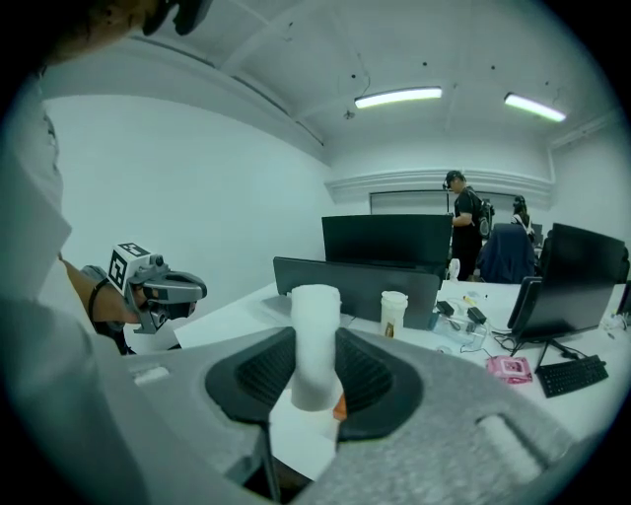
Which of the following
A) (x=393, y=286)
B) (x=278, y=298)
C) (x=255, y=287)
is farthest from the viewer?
(x=255, y=287)

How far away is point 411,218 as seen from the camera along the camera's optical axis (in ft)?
1.93

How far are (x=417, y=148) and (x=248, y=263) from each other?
12.870 feet

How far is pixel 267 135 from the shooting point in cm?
181.2

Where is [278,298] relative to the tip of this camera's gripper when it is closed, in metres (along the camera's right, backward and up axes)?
(-0.227, -0.727, -0.223)

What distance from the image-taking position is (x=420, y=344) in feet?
1.47

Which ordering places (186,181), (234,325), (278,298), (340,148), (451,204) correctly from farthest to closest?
(340,148) > (451,204) > (186,181) > (278,298) > (234,325)

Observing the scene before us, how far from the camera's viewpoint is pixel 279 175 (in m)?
2.09

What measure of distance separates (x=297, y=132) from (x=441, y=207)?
11.655 ft

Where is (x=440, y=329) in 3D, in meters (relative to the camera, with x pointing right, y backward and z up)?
(0.510, -0.474, -0.329)

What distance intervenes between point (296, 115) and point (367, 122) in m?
1.64

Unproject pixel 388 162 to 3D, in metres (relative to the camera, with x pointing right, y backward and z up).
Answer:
(1.590, -2.868, 2.014)

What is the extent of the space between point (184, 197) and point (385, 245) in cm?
166.2

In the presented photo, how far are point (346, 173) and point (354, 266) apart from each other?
11.464 ft

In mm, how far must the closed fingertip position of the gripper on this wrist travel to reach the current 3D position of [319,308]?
21

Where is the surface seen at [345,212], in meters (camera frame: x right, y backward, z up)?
(0.713, -3.783, 1.022)

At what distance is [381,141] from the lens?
2.83 m

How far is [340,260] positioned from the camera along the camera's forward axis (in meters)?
0.82

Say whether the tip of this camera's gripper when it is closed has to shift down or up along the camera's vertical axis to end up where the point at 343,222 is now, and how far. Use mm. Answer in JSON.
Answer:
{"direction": "up", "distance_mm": 200}

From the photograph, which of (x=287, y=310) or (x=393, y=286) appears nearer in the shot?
(x=393, y=286)

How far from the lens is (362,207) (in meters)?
3.57

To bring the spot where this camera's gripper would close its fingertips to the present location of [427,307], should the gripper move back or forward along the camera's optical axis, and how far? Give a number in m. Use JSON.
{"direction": "forward", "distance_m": 0.377}

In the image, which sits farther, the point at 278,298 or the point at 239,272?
the point at 239,272

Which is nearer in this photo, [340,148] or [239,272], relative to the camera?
[239,272]

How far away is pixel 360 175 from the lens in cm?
291.2

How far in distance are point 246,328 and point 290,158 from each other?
258.0cm

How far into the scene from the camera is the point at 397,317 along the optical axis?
0.44 metres
